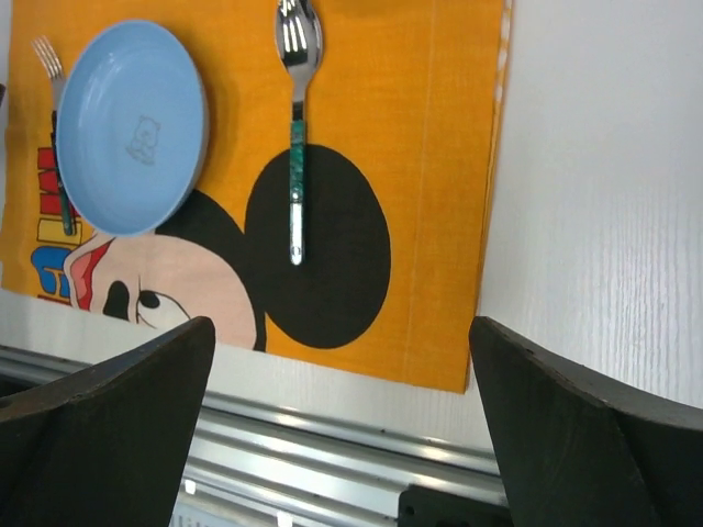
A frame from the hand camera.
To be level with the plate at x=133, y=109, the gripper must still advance 0.31 metres.
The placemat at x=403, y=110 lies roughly 0.22 metres from the fingertips.
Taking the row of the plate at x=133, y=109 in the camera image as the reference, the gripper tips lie below it.
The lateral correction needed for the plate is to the left.
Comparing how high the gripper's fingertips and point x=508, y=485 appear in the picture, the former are higher.
